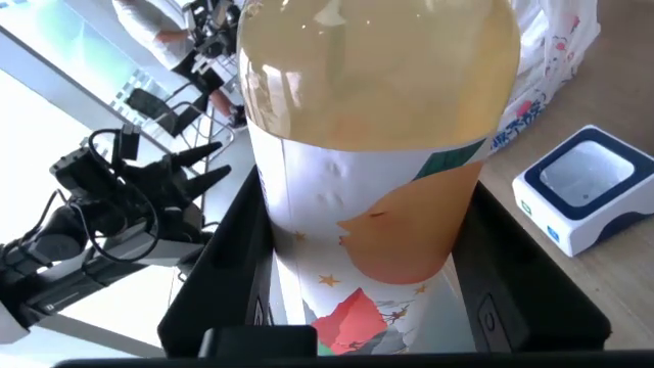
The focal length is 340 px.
<question>Could you check which is nearer to the camera, pixel <225, 100> or pixel <550, 98>?</question>
<answer>pixel <550, 98></answer>
<question>Between pixel <441, 338> and pixel <527, 108>, how much farther out is the latter?</question>
<answer>approx. 9.9cm</answer>
<question>Camera distance of pixel <568, 111>?</question>
<answer>approx. 47.8cm</answer>
<question>From the camera's point of view, how much farther is pixel <156, 109> than pixel <503, 163>?</question>
<answer>approx. 253.3cm</answer>
